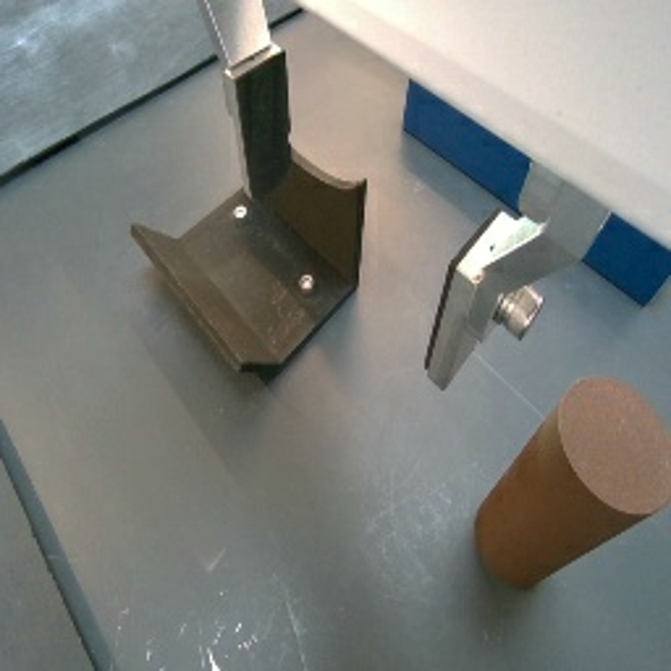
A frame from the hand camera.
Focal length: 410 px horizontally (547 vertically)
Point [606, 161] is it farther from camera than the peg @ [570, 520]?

No.

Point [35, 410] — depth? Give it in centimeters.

25.8 centimeters.

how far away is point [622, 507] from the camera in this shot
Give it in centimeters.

13.1 centimeters.

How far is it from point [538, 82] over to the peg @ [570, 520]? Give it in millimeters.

130 millimeters.

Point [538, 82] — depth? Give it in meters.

0.064 meters.

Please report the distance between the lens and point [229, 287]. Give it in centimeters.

29.4 centimeters.

